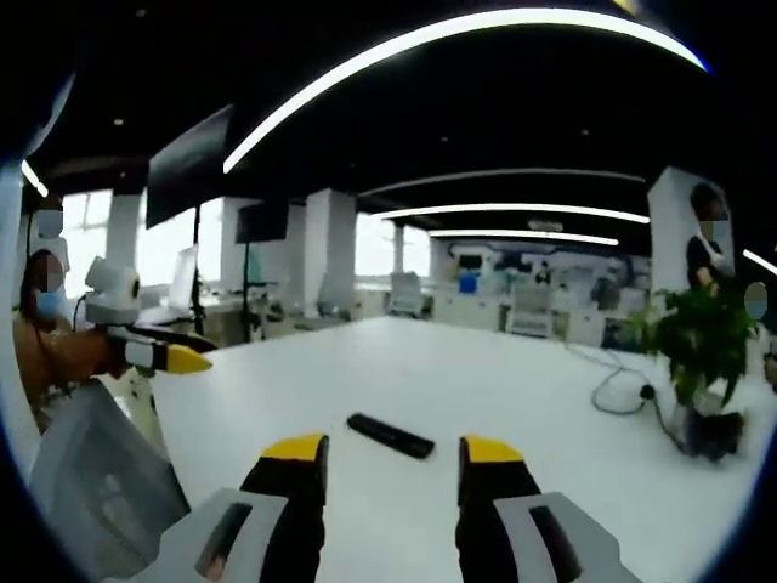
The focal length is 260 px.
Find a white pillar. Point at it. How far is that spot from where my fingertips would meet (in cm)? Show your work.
Where the fingertips would meet: pixel (412, 417), depth ≈ 12.8 cm
White pillar: pixel (330, 211), depth ≈ 388.9 cm
Forward = object depth - fingertip depth = 388.9 - 12.8 = 376.1 cm
Right of the fingertips ≈ -100.0 cm
Down from the fingertips ≈ -170.1 cm
Distance = √(forward² + right² + down²) = √(376.1² + (-100.0)² + (-170.1)²) = 424.7 cm
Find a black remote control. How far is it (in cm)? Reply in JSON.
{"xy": [403, 442], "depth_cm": 33.7}
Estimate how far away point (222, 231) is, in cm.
323.8
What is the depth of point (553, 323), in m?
2.25
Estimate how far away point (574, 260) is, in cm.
319.2
